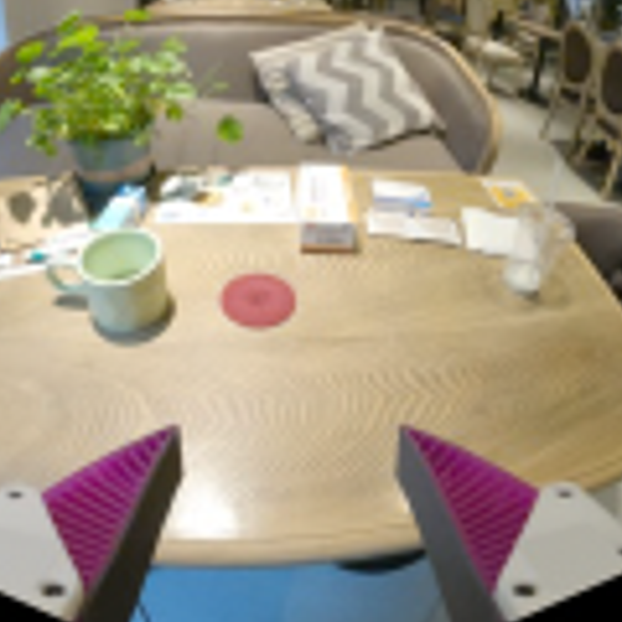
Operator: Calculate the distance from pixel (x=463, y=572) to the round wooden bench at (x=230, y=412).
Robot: About 37.4 centimetres.
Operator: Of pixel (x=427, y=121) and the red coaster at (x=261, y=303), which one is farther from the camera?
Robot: Farther: pixel (x=427, y=121)
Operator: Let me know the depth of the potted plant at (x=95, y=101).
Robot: I'd estimate 52.3 centimetres.
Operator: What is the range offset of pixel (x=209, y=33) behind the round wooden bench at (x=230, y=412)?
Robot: It's 91.5 centimetres farther away.
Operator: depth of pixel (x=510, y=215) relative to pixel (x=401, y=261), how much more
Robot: Depth difference is 11.8 centimetres.
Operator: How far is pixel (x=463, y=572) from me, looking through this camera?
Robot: It's about 8.1 centimetres away.
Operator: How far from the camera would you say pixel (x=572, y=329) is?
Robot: Roughly 55.3 centimetres from the viewpoint.
